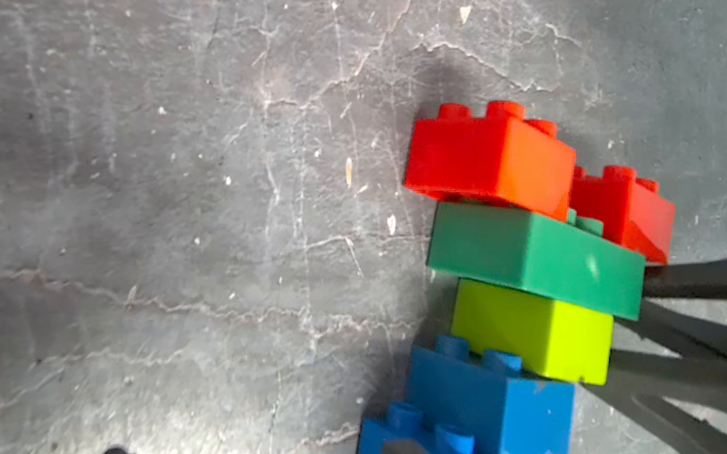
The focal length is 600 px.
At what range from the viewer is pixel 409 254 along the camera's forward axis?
182 millimetres

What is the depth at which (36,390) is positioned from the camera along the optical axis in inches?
4.36

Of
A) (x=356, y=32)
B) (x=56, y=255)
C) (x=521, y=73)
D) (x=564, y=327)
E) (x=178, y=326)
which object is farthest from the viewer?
(x=521, y=73)

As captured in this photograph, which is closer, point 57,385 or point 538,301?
point 57,385

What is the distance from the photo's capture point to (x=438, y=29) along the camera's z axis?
0.599 feet

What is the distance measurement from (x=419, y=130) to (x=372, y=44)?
27 millimetres

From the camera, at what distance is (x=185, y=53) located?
0.411 feet

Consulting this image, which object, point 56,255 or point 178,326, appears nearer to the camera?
point 56,255

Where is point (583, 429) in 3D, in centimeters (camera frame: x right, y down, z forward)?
(7.9, 6.9, 25.7)

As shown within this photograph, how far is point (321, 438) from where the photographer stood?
0.16 m

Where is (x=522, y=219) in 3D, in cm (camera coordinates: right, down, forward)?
(3.9, -0.3, 16.7)

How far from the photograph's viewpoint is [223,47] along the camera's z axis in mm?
132

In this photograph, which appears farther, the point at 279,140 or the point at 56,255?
the point at 279,140

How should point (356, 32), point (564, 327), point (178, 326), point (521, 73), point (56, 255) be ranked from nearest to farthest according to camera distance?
point (56, 255), point (178, 326), point (356, 32), point (564, 327), point (521, 73)

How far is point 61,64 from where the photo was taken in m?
0.11

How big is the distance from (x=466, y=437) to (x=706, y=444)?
88 millimetres

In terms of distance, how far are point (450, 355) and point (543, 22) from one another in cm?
11.5

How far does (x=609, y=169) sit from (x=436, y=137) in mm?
69

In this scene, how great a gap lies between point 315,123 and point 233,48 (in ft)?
0.10

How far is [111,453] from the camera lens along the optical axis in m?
0.09

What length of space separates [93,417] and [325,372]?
6.2 centimetres

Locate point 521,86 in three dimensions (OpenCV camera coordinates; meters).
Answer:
(0.052, -0.046, 0.214)

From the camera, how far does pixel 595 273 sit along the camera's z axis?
188 mm
